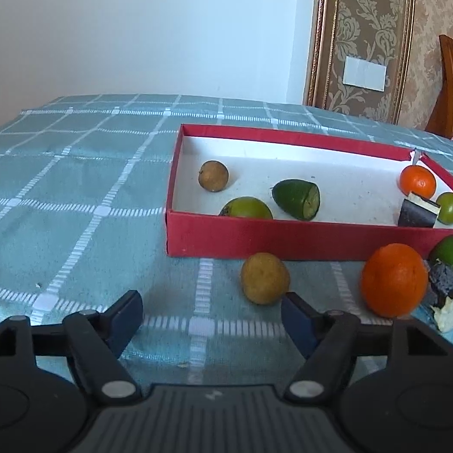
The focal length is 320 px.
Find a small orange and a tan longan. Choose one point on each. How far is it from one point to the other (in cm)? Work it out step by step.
Small orange: pixel (417, 180), depth ≈ 29.1 cm
Tan longan: pixel (264, 277), depth ≈ 16.4 cm
Gap across the image ≈ 20.6 cm
Depth gap = 29.1 − 16.4 = 12.7 cm
Total distance = √(gap across the image² + depth gap²) = √(20.6² + 12.7²) = 24.2 cm
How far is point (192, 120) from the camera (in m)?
0.482
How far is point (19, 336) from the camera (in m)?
0.077
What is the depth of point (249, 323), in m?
0.162
